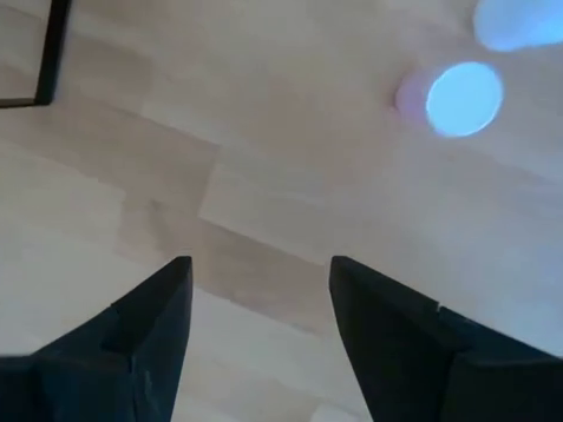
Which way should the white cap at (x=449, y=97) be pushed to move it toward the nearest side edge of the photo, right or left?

Right.

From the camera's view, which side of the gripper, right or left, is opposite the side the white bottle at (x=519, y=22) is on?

Left.

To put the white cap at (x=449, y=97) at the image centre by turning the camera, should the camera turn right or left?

Right.

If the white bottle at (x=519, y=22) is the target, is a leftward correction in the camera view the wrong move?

Yes.

